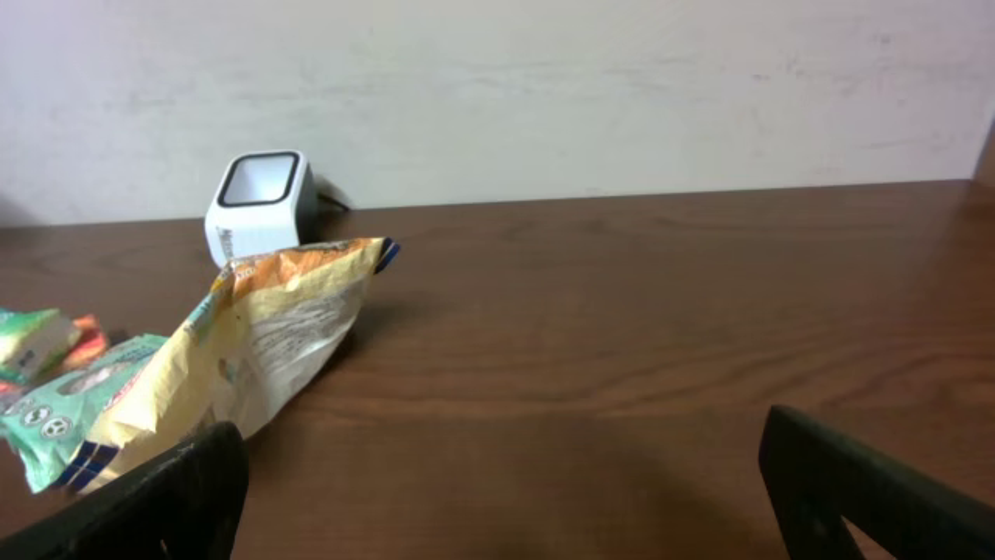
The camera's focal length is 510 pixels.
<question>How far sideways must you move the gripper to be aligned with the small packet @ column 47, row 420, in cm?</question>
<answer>left: 25.9 cm</answer>
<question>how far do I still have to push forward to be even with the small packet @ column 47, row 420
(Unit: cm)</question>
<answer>15.5 cm</answer>
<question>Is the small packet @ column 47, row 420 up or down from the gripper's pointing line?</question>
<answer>down</answer>
